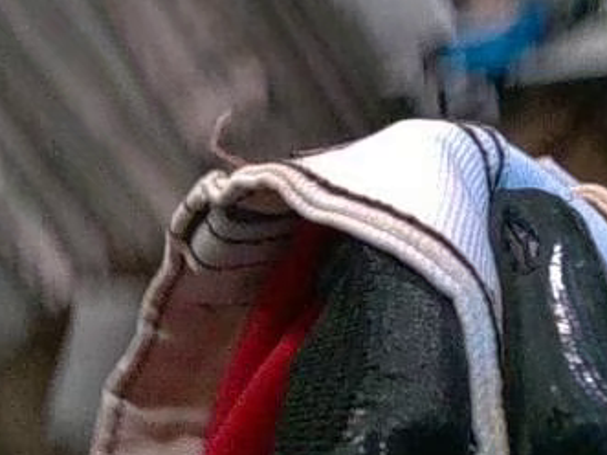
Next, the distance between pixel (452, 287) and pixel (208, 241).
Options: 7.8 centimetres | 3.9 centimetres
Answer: 3.9 centimetres
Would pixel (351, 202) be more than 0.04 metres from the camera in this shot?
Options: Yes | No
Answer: Yes
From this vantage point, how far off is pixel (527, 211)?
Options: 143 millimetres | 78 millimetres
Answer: 78 millimetres
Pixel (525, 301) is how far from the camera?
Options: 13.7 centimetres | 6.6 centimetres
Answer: 6.6 centimetres
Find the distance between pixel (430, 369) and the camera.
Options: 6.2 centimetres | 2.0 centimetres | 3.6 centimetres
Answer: 6.2 centimetres
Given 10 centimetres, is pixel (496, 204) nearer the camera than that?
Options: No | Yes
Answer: Yes
